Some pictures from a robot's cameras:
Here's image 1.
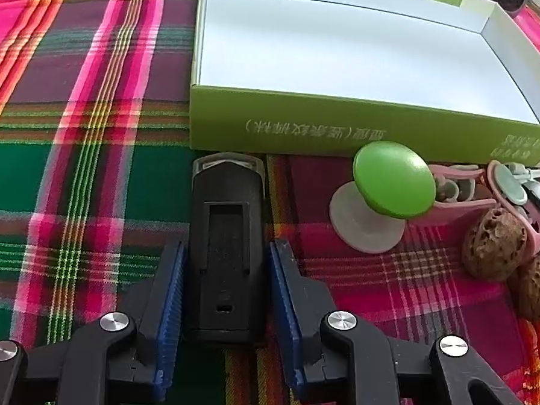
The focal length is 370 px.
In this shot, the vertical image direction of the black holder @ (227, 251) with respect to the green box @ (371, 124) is down.
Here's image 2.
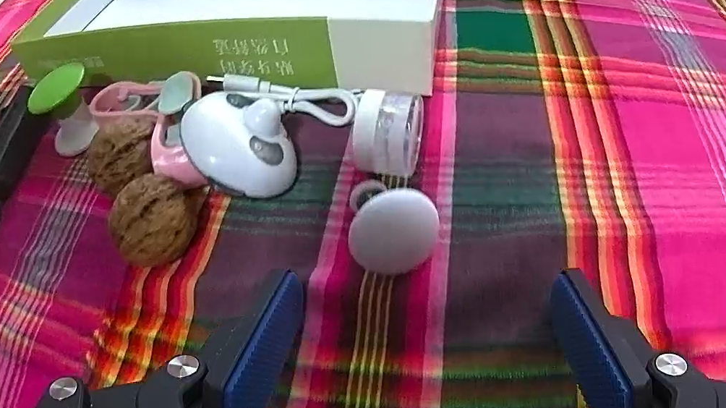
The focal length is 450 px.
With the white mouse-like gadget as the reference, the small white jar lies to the right in the picture.
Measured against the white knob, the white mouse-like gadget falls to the left in the image.
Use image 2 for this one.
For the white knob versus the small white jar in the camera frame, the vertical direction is down.
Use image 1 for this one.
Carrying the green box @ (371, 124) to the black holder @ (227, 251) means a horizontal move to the left in the frame.
